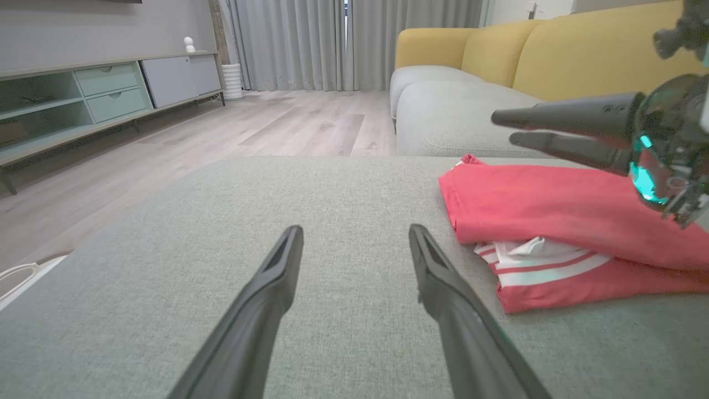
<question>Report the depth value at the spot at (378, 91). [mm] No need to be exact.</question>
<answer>About 3365 millimetres.</answer>
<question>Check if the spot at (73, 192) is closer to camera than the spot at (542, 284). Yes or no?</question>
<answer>No.</answer>
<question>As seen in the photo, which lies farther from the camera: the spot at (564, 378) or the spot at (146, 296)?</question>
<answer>The spot at (146, 296) is further.</answer>
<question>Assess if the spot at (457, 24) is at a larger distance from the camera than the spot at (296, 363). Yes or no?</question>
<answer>Yes.</answer>
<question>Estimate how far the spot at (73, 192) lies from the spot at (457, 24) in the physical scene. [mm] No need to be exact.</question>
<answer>The distance is about 3673 millimetres.</answer>
